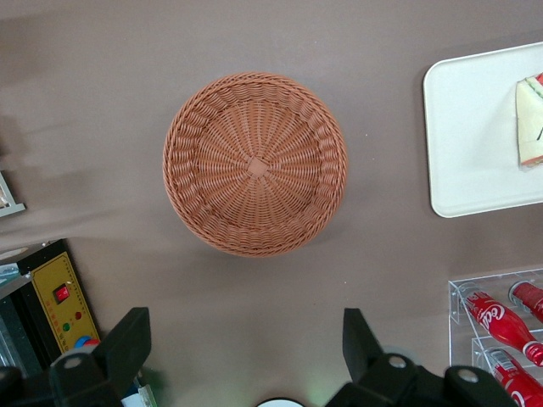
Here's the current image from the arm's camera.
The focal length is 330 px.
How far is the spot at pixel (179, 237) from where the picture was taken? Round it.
61 cm
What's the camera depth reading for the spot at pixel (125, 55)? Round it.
53 cm
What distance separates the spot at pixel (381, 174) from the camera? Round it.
58 cm
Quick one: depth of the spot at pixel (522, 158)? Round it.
57 cm
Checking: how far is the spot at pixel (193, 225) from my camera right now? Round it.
54 cm
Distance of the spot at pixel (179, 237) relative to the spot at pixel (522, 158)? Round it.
62 cm
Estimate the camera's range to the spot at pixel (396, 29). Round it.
52 cm
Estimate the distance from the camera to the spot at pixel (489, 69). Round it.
53 cm
